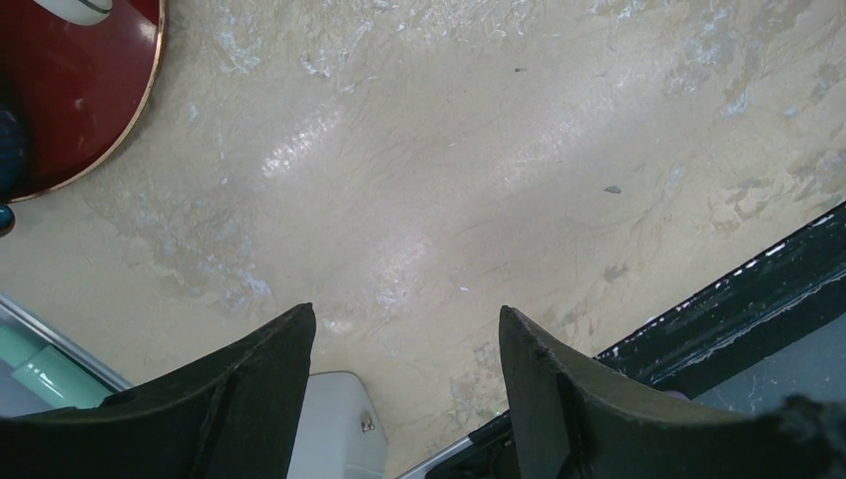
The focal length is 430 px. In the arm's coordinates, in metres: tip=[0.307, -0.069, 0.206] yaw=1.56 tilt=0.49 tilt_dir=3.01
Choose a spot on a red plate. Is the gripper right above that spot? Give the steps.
Red plate: at (78, 70)
Spot straight below the gripper: (400, 186)
Gap right in the picture ≈ -0.209 m
Gap up in the picture ≈ 0.082 m
Picture right, in the arm's axes = (cos(yaw), sin(yaw)) = (cos(1.56), sin(1.56)) = (0.011, 1.000)
Picture up, in the arm's axes = (-sin(yaw), cos(yaw)) = (-1.000, 0.011)
Move = gap right × picture right + gap up × picture up = -0.209 × (0.011, 1.000) + 0.082 × (-1.000, 0.011) = (-0.084, -0.208) m
Target = tip + move = (0.307, -0.069) + (-0.084, -0.208) = (0.223, -0.277) m
Distance to move = √((-0.084)² + (-0.208)²) = 0.224 m
Lined up (within 0.02 m)? 0.224 ≥ 0.02, so no
